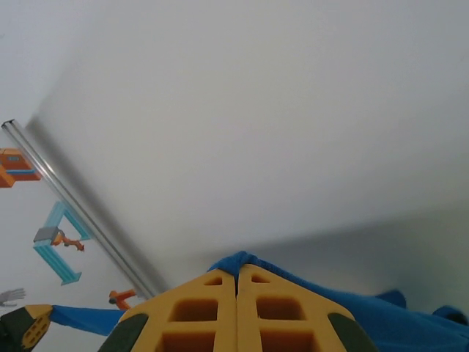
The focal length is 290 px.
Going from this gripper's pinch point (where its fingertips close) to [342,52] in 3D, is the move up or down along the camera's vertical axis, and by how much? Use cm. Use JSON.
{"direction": "up", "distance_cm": 21.8}

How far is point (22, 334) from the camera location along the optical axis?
0.452 meters

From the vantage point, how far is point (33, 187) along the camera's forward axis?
32.67 inches

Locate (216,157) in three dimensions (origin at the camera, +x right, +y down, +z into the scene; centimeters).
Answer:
(-4.1, -4.0, 63.3)

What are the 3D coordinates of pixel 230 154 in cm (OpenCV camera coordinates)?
(-1.2, -4.3, 61.4)

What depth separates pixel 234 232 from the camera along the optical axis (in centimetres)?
72.2

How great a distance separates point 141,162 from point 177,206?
0.152 metres

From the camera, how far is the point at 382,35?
1.303 feet

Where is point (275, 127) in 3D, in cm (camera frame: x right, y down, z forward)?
(7.4, -8.9, 53.4)

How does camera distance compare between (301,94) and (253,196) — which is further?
(253,196)

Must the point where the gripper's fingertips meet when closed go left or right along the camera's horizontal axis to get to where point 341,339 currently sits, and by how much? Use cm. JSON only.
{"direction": "right", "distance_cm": 2.0}

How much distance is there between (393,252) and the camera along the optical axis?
0.548m

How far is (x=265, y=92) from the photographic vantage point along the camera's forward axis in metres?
0.513

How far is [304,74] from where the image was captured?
1.532ft

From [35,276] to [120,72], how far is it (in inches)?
23.24

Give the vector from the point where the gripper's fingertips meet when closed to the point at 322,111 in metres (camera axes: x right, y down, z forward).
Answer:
(0.144, -0.141, 0.388)

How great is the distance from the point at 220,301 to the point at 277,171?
0.518 metres

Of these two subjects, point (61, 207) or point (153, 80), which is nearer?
point (153, 80)

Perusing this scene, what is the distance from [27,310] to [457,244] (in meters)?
0.734

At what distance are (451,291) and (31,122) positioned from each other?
3.883 feet

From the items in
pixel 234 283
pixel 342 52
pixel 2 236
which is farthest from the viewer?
pixel 2 236

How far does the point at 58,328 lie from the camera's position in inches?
30.47

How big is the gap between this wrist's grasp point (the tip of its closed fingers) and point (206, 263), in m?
0.788

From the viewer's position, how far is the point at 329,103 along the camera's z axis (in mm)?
470

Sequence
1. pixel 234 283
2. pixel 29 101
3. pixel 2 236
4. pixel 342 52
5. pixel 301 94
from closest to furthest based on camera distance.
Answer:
pixel 234 283
pixel 342 52
pixel 301 94
pixel 2 236
pixel 29 101

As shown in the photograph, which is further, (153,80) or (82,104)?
(82,104)

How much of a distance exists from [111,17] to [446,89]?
611 millimetres
